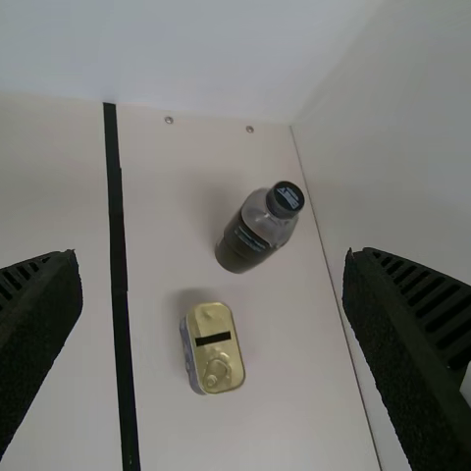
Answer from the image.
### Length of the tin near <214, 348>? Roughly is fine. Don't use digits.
Four inches

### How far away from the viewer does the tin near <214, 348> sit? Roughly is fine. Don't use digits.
Seventeen inches

